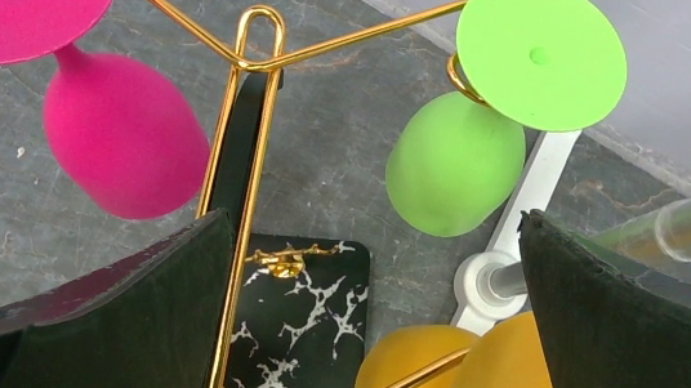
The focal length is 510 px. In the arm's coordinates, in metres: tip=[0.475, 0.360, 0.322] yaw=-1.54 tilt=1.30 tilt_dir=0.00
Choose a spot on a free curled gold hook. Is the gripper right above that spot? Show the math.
Free curled gold hook: pixel (453, 65)
Going straight down, the gripper lands at: (340, 327)
Gap right in the image ≈ 0.034 m
Gap up in the image ≈ 0.077 m
Image right, in the arm's axes = (cos(yaw), sin(yaw)) = (cos(-1.54), sin(-1.54)) = (0.031, -1.000)
Image up, in the arm's axes = (-sin(yaw), cos(yaw)) = (1.000, 0.031)
Move = gap right × image right + gap up × image up = 0.034 × (0.031, -1.000) + 0.077 × (1.000, 0.031) = (0.078, -0.032) m
Target = tip + move = (0.475, 0.360) + (0.078, -0.032) = (0.553, 0.328) m
Length of the move = √(0.078² + (-0.032)²) = 0.084 m
Lined up (within 0.02 m)? 0.084 ≥ 0.02, so no
